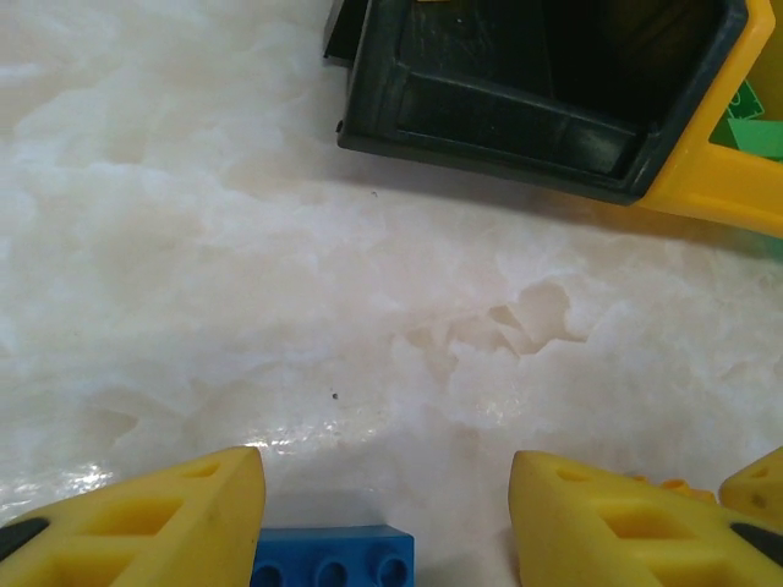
To center the blue brick at (x=332, y=557) on the tool axis, the gripper moves 0.013 meters left and 0.037 meters down.
Moving straight along its axis, the tool tip reaches the level of the blue brick at (x=332, y=557) after 0.008 meters.
